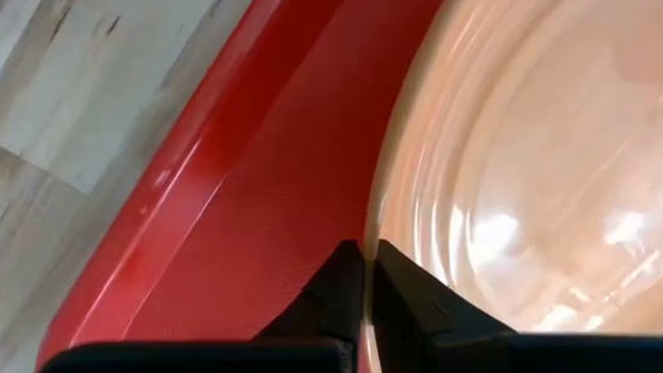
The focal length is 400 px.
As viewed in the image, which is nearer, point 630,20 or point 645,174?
point 630,20

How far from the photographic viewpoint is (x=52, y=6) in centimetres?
13.3

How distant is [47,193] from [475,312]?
153 mm

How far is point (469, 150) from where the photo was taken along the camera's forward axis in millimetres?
133

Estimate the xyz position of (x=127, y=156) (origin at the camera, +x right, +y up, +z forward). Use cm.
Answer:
(-7.7, 1.1, 14.8)

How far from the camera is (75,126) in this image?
0.142m

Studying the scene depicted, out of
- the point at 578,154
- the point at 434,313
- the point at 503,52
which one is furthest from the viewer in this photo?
the point at 578,154

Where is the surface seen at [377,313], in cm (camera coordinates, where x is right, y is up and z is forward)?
(1.0, -2.8, 8.8)

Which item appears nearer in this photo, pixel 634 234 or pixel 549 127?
pixel 549 127

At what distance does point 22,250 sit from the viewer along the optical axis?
0.485 ft

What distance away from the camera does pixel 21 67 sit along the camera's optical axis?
5.34 inches

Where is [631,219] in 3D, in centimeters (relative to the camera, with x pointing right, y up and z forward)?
(12.3, -1.4, 16.5)

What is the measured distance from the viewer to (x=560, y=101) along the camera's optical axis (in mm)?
142

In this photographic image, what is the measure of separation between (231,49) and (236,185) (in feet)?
0.170

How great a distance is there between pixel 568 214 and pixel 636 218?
34mm

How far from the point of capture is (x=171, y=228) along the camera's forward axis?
150 mm

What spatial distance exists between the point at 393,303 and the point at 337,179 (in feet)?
0.296

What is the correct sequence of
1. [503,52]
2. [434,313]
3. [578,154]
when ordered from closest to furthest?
[434,313] < [503,52] < [578,154]

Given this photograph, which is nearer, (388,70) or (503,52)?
(503,52)

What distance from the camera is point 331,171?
0.160 m

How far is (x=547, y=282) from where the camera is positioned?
0.527 ft

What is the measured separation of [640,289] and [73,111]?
0.241 metres
